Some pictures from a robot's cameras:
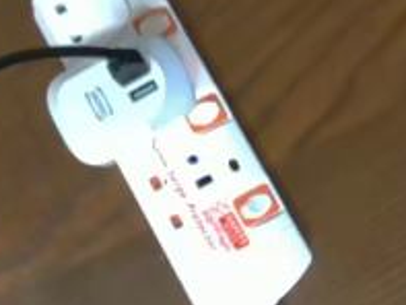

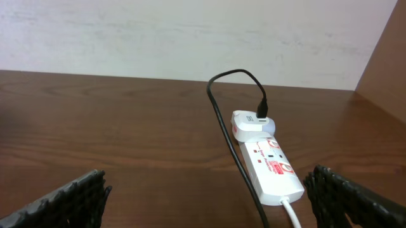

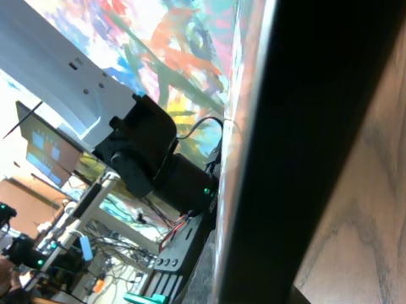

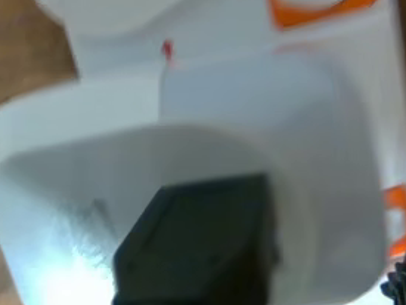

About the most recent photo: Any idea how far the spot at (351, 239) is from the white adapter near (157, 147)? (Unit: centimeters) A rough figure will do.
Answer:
Approx. 3 centimetres
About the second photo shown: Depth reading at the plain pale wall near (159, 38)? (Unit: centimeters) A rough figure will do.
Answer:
Approx. 54 centimetres
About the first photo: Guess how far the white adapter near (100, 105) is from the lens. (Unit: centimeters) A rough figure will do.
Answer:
Approx. 32 centimetres
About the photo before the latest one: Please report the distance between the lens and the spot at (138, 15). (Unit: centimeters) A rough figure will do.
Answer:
Approx. 93 centimetres
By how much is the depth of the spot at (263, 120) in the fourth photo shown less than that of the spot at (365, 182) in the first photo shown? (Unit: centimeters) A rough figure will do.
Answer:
31 centimetres
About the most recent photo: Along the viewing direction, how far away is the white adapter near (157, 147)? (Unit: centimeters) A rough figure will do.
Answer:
Approx. 7 centimetres
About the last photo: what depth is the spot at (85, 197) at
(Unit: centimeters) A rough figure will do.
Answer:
Approx. 7 centimetres
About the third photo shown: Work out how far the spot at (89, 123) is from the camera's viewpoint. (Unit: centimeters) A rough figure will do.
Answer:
Approx. 28 centimetres
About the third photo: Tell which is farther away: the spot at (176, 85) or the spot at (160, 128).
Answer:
The spot at (176, 85)
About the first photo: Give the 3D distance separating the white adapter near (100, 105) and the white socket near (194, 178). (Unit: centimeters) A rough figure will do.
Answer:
Approx. 7 centimetres
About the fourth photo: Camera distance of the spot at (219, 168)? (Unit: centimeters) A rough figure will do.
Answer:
Approx. 7 centimetres
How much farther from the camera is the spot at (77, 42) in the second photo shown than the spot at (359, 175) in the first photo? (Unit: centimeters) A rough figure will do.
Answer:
15 centimetres
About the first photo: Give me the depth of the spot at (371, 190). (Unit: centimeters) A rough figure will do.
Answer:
Approx. 38 centimetres
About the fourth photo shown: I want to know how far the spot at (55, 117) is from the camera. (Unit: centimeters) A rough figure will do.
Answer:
Approx. 7 centimetres
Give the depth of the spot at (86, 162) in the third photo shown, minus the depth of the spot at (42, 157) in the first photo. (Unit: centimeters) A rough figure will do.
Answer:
158 centimetres
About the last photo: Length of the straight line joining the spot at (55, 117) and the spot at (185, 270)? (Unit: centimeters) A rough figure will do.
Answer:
Approx. 4 centimetres
